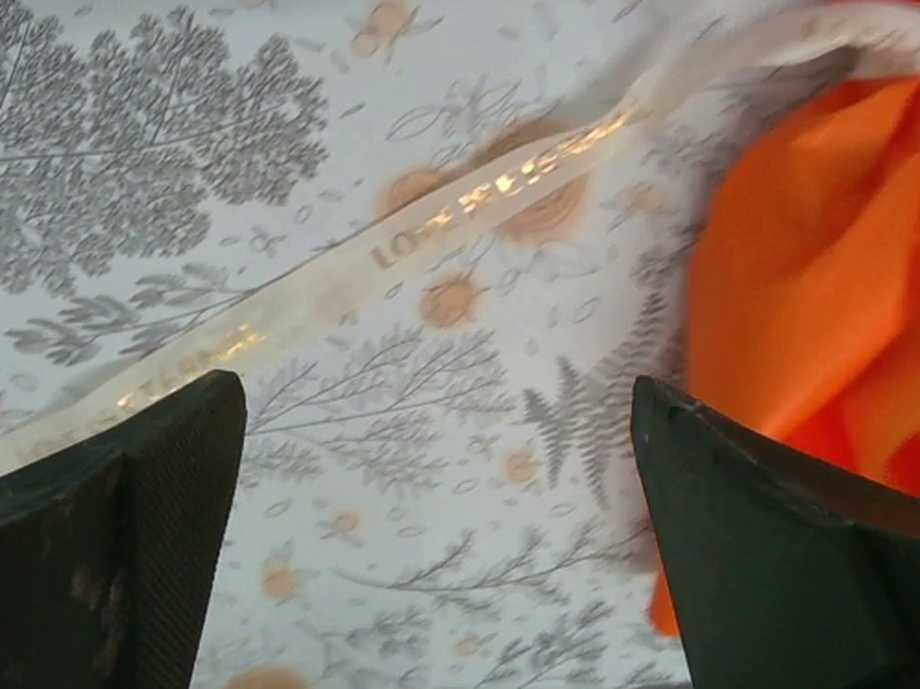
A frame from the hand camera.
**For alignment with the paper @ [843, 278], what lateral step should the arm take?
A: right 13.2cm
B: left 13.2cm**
A: right 13.2cm

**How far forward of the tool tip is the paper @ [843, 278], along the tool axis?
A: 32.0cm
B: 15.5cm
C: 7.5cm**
C: 7.5cm

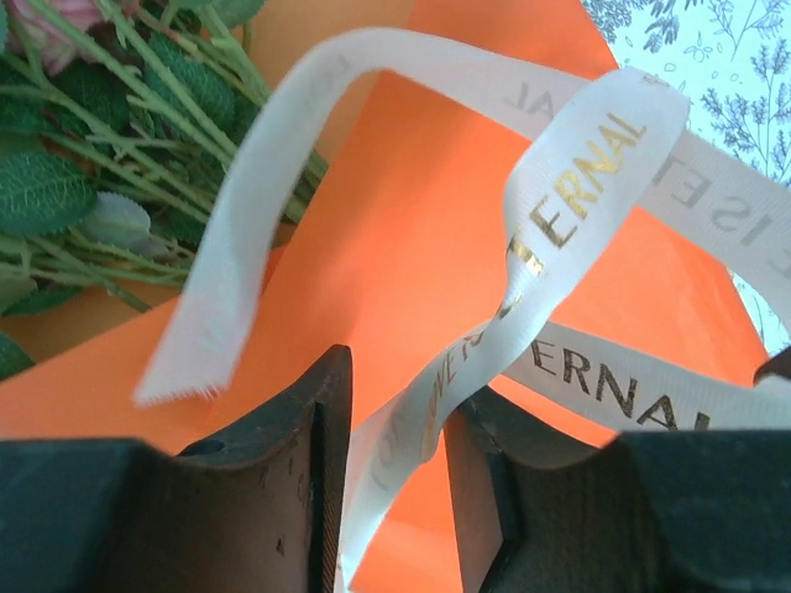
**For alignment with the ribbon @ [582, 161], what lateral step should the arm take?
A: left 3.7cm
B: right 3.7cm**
B: right 3.7cm

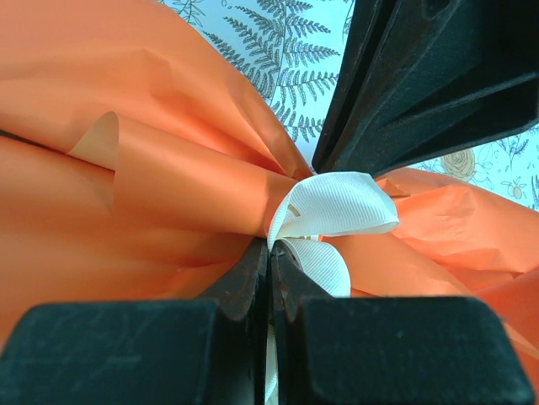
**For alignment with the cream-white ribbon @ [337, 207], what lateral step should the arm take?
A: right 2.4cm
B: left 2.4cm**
A: right 2.4cm

